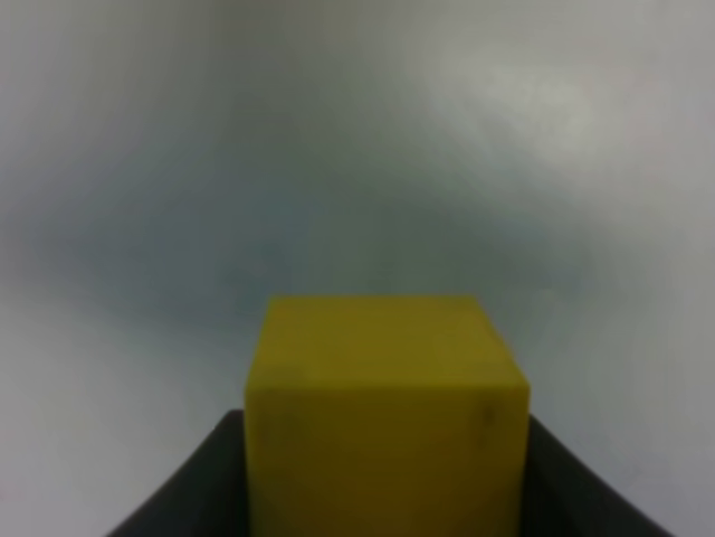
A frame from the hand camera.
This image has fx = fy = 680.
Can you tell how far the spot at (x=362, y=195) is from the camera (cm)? 18.0 cm
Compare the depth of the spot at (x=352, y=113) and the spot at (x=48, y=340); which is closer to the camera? the spot at (x=352, y=113)
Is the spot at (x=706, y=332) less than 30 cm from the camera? yes
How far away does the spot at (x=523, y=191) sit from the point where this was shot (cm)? 17.6 cm
